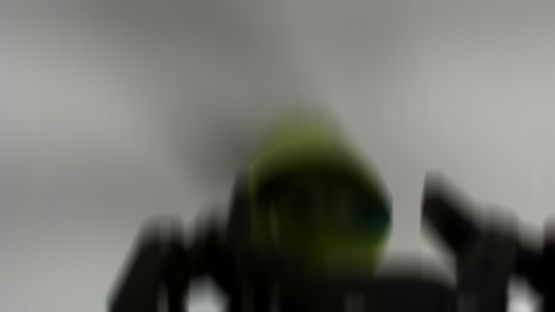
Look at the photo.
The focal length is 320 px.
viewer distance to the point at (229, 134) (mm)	254
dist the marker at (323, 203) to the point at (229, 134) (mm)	107
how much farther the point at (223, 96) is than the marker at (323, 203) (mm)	64
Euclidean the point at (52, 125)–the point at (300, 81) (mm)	204
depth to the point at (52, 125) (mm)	259
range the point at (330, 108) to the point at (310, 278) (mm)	178
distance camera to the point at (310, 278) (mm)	82
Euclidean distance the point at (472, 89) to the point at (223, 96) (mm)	184
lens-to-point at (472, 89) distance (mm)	233
